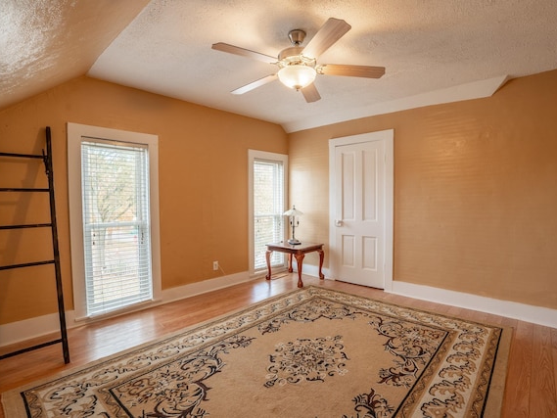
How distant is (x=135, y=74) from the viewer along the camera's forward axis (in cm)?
301

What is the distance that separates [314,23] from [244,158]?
2628 millimetres

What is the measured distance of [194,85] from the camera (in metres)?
3.29

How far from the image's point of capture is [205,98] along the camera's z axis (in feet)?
12.2

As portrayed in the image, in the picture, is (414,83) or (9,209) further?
(414,83)

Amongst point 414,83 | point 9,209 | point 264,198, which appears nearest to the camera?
point 9,209

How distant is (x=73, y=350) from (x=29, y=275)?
2.85 ft

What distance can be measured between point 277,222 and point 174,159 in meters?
2.10

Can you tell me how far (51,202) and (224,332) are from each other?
1913 mm

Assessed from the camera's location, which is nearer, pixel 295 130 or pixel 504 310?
pixel 504 310

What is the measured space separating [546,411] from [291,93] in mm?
3559

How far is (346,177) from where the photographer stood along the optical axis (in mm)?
4433

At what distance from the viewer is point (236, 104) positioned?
398cm

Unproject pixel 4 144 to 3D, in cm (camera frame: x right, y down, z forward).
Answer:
(-241, -57, 264)

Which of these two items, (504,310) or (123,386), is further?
(504,310)

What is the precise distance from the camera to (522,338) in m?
2.56

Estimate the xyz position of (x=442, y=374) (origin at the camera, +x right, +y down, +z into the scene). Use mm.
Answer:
(1175, 1179, 2023)

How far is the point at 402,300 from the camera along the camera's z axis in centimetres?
364

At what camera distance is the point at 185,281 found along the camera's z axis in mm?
3843

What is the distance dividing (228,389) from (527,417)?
1.82 m

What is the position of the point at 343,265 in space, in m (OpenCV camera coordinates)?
(1.02, 0.89, 4.51)

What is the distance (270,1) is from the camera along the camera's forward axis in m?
1.86

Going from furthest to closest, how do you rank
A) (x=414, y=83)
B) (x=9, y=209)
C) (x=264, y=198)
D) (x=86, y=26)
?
1. (x=264, y=198)
2. (x=414, y=83)
3. (x=9, y=209)
4. (x=86, y=26)
